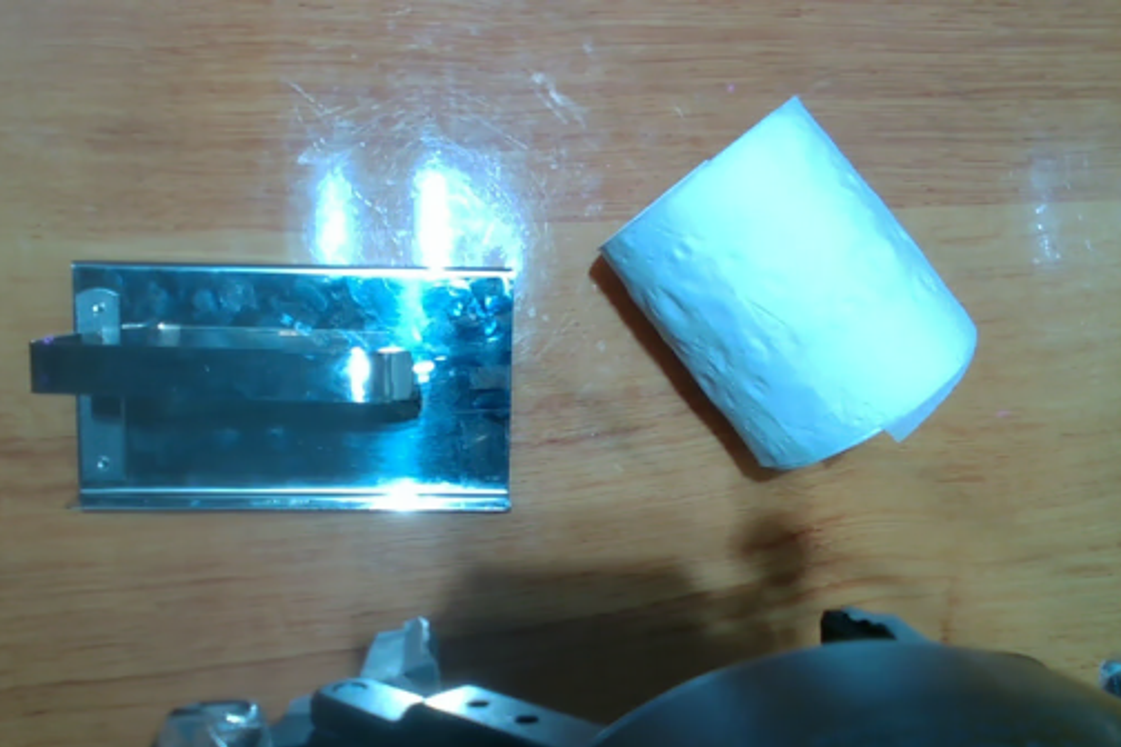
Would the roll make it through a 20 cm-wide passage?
Yes.
